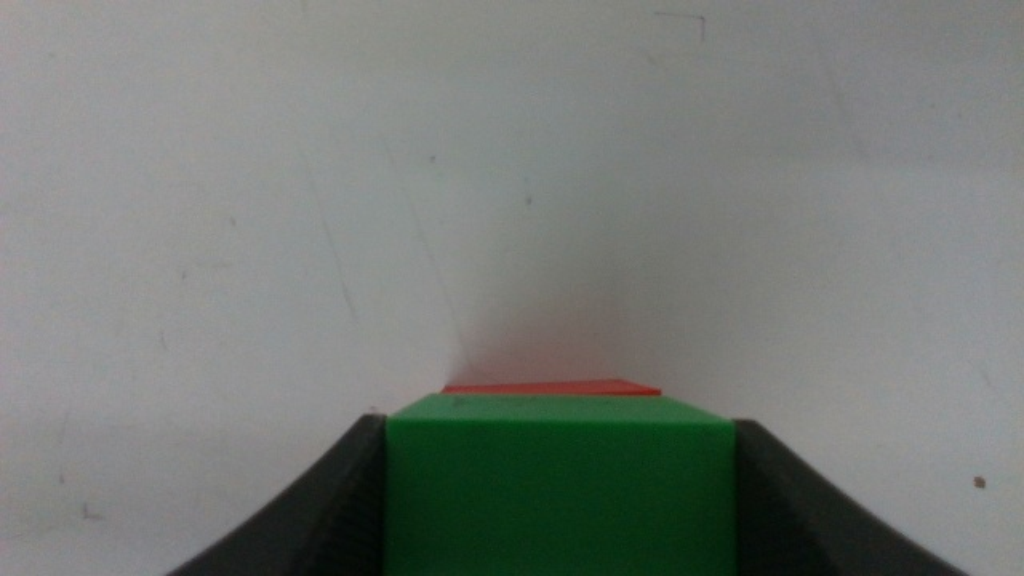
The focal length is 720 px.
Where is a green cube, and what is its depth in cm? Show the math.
Location: (549, 485)
Edges: (388, 485), (733, 485)
Apparent span = 733 - 388 = 345 px
Real span: about 5.1 cm
Depth = focal length * real span / apparent span = 720 * 5.1 / 345 = 10.6 cm
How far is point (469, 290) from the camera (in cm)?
20.5
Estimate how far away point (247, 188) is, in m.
0.20
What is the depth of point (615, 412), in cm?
13.3
